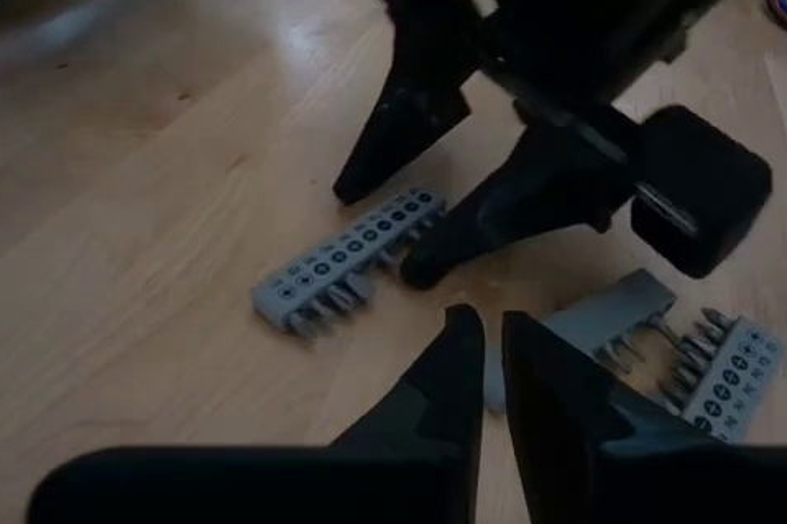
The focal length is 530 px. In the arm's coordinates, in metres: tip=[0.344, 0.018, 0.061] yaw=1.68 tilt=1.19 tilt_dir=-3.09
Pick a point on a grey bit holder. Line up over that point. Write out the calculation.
Grey bit holder: at (321, 286)
Where the gripper would land: (444, 471)
Offset right in the image: about -0.044 m
Offset up in the image: about 0.058 m
Image right, in the arm's axes = (cos(yaw), sin(yaw)) = (cos(1.68), sin(1.68)) = (-0.109, 0.994)
Image up, in the arm's axes = (-sin(yaw), cos(yaw)) = (-0.994, -0.109)
Move = offset right * image right + offset up * image up = -0.044 * (-0.109, 0.994) + 0.058 * (-0.994, -0.109) = (-0.053, -0.050) m
Target = tip + move = (0.344, 0.018) + (-0.053, -0.050) = (0.291, -0.032) m
Length of the move = sqrt((-0.053)^2 + (-0.050)^2) = 0.073 m
Lined up to begin with (within 0.02 m)? 0.073 >= 0.02, so no
